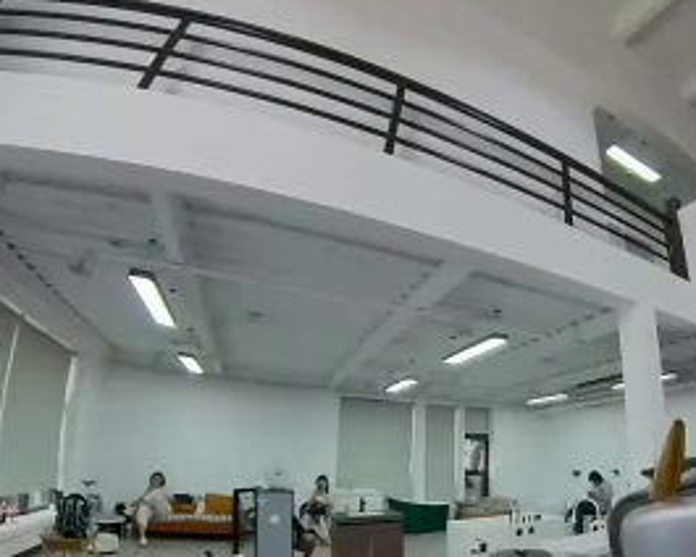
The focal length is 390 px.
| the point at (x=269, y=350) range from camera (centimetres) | 561 |
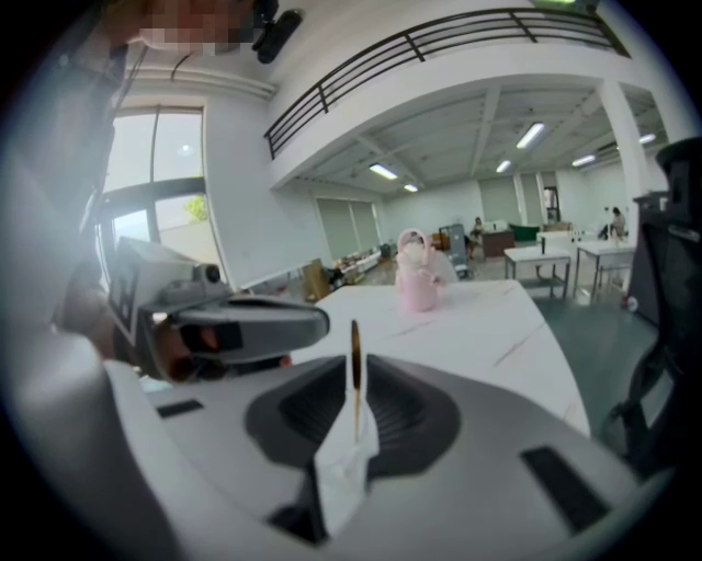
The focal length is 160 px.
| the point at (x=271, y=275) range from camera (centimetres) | 248 |
